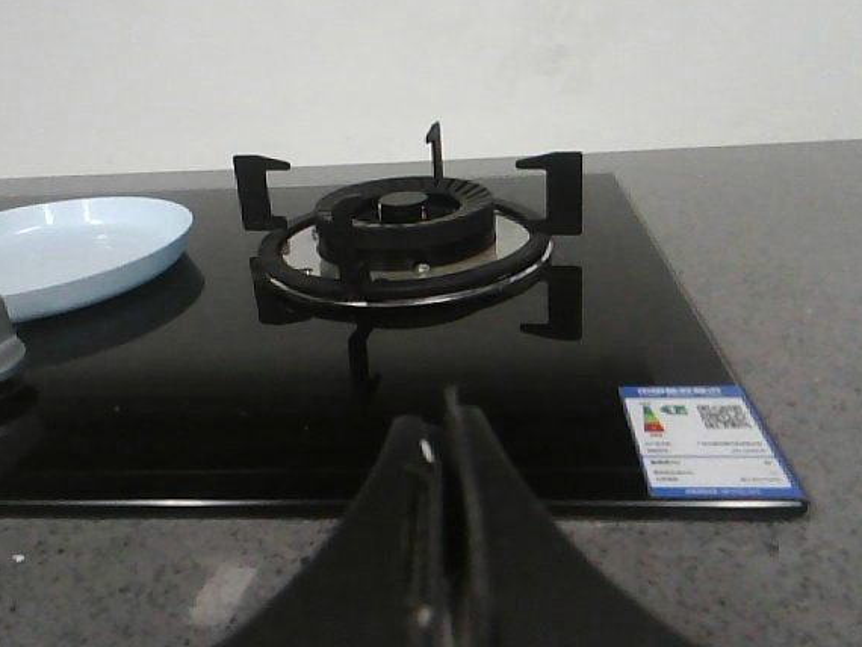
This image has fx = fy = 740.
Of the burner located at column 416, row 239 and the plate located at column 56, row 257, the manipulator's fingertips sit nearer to the burner.
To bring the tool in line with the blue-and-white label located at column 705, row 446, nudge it right.
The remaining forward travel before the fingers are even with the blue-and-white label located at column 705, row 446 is twelve centimetres.
